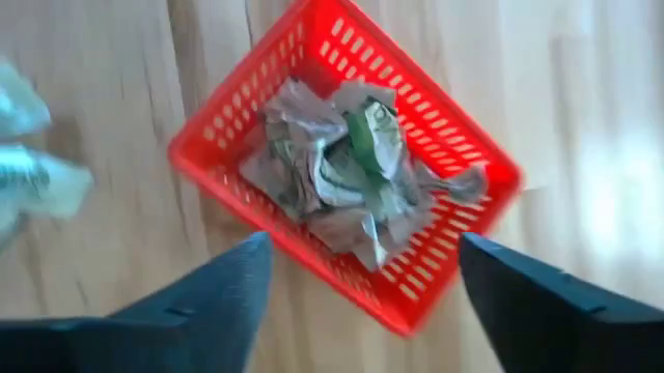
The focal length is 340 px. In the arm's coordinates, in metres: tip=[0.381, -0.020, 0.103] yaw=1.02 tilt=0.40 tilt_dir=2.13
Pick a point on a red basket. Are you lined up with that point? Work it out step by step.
Red basket: pixel (342, 155)
Spot straight below the gripper: (329, 221)
Offset right in the image ≈ 0.007 m
Offset up in the image ≈ 0.036 m
Image right, in the arm's axes = (cos(yaw), sin(yaw)) = (cos(1.02), sin(1.02)) = (0.523, 0.852)
Image up, in the arm's axes = (-sin(yaw), cos(yaw)) = (-0.852, 0.523)
Move = offset right × image right + offset up × image up = 0.007 × (0.523, 0.852) + 0.036 × (-0.852, 0.523) = (-0.027, 0.025) m
Goal = tip + move = (0.381, -0.020) + (-0.027, 0.025) = (0.354, 0.005) m
Length of the move = √((-0.027)² + 0.025²) = 0.037 m
Lined up (within 0.02 m)? 0.037 ≥ 0.02, so no
